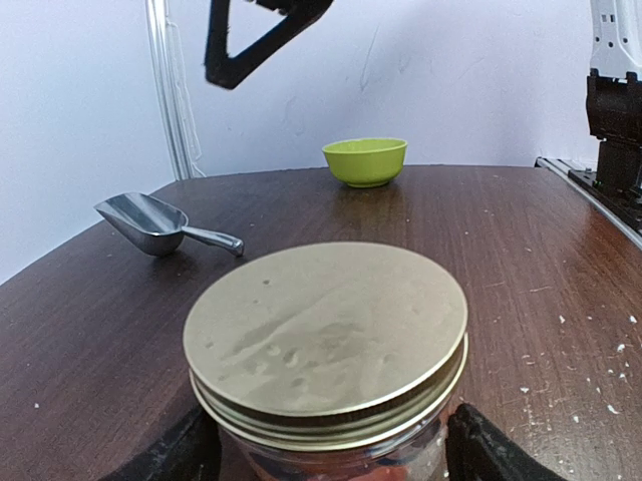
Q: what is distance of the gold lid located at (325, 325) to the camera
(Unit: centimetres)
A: approx. 8.0 centimetres
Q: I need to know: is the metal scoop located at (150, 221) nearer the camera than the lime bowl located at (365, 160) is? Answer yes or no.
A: yes
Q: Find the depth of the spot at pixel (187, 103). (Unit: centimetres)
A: approx. 63.9 centimetres
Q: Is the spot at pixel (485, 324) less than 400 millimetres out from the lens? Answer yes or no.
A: yes
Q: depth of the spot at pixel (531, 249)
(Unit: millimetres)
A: approx. 241 millimetres
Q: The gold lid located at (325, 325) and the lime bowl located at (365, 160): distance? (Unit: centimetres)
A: approx. 34.3 centimetres
